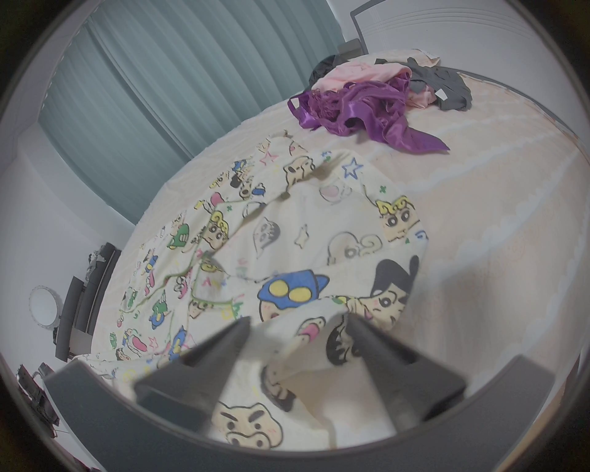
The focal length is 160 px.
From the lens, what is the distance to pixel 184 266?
19.2 centimetres

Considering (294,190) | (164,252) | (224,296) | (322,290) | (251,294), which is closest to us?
(322,290)

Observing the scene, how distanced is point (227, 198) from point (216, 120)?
1436 millimetres

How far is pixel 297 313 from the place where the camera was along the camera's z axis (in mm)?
86

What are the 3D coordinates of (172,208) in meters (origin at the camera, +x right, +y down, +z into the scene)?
(-0.402, -0.090, 0.444)

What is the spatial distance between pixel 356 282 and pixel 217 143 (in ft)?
3.75

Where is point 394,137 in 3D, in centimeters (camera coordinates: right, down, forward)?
(12.5, -12.2, 15.8)

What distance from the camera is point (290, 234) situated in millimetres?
156

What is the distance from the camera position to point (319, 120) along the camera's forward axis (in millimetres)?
242

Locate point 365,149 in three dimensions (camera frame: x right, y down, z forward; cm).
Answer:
(9.4, -11.4, 18.3)

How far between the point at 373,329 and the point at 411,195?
11.7 centimetres

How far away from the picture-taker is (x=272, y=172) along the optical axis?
19.6 cm

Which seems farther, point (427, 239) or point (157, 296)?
point (157, 296)

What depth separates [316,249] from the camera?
134 millimetres

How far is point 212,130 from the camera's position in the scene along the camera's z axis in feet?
3.88

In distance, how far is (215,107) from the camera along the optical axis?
1036 millimetres

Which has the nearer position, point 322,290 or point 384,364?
point 384,364

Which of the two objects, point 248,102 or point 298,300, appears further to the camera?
point 248,102

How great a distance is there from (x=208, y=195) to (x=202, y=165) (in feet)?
1.63

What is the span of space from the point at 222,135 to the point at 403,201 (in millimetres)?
1620

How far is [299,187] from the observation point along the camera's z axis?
16.7cm

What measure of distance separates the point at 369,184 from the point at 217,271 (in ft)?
0.58

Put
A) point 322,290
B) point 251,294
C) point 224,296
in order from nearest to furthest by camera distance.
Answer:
point 322,290 < point 251,294 < point 224,296
